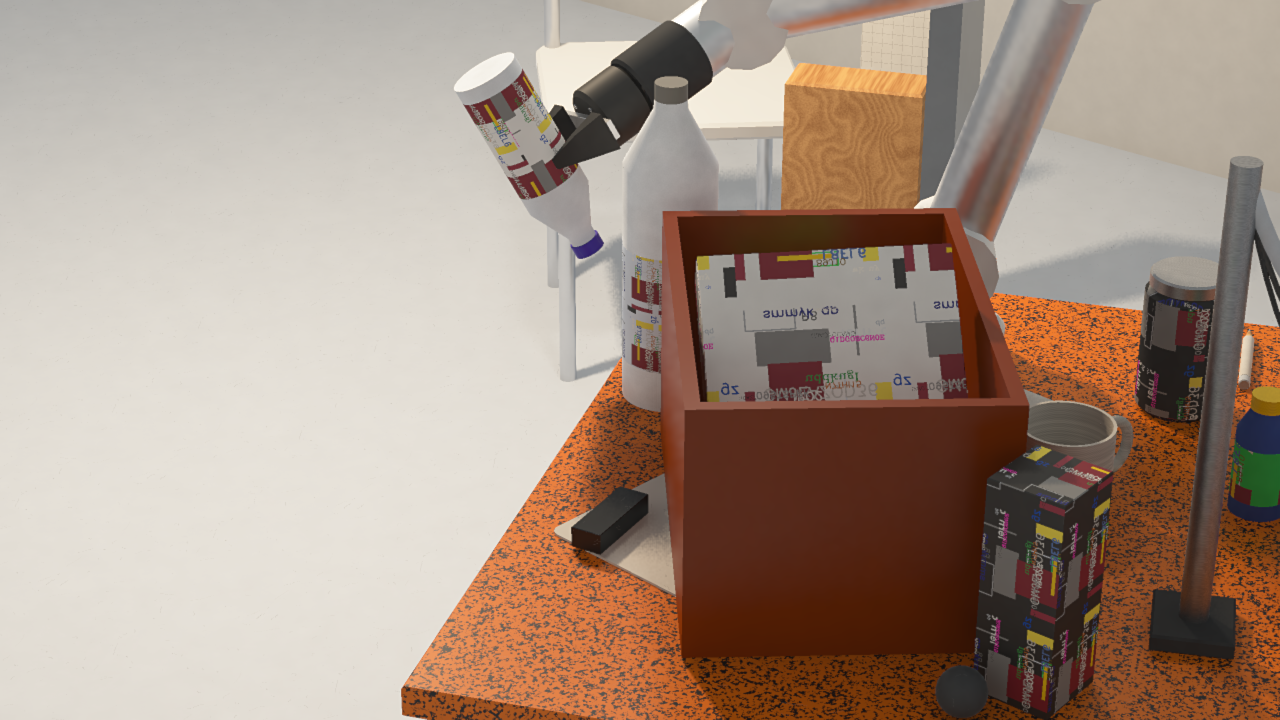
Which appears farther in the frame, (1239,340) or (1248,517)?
(1248,517)

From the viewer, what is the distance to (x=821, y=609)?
6.572 feet

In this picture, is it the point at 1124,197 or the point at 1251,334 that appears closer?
the point at 1251,334

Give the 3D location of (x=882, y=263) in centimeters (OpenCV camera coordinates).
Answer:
(19.6, -7.8, 206.9)

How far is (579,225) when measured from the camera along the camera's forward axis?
8.052ft

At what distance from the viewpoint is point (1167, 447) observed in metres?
2.34

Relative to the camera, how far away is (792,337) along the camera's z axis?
6.715ft

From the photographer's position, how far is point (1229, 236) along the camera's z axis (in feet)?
6.22

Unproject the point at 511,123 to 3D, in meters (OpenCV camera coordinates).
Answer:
(-0.120, -0.221, 2.392)

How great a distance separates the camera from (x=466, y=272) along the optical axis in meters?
4.74

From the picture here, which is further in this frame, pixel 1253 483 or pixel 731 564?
pixel 1253 483

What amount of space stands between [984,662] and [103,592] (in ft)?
6.72

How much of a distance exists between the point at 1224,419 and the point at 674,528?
0.45m

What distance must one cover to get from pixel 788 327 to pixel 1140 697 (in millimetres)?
398

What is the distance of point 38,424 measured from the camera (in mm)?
4191

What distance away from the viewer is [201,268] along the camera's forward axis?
4747mm

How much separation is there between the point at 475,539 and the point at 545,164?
1530 mm
